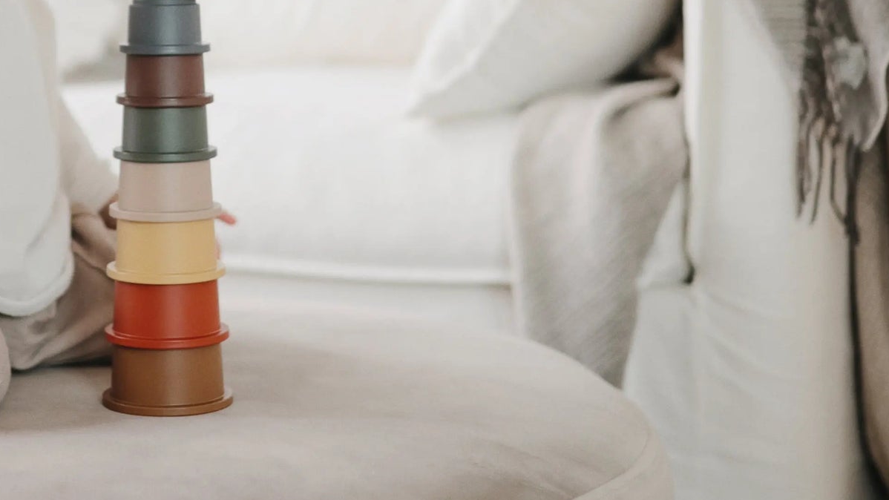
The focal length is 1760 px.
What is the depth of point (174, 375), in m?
1.131
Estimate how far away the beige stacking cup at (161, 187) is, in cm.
114.1
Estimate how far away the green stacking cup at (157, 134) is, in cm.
113.8
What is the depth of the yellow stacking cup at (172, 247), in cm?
114.5
